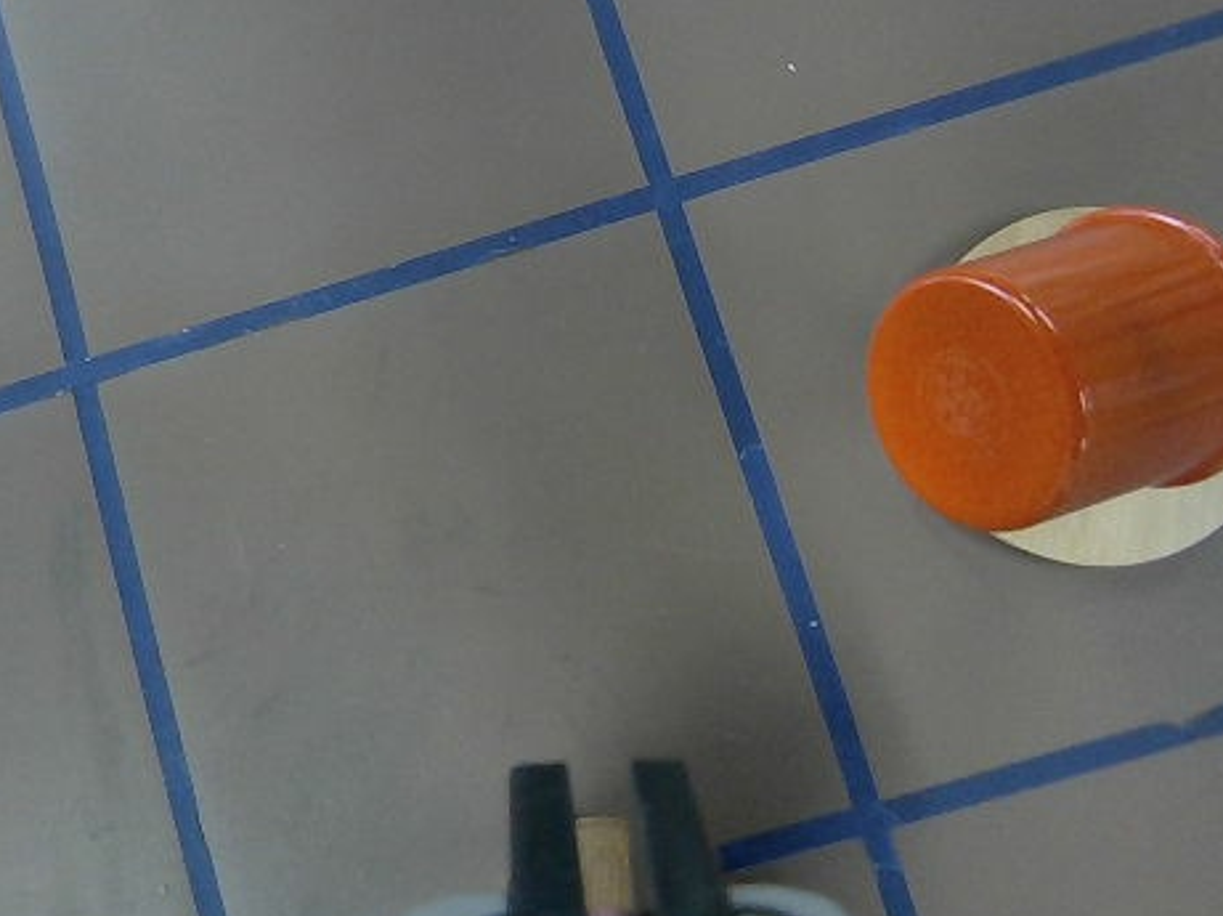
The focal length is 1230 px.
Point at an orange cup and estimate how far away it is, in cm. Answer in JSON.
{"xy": [1094, 362], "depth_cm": 27.8}
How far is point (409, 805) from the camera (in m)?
0.450
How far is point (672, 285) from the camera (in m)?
0.464
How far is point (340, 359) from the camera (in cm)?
47.2
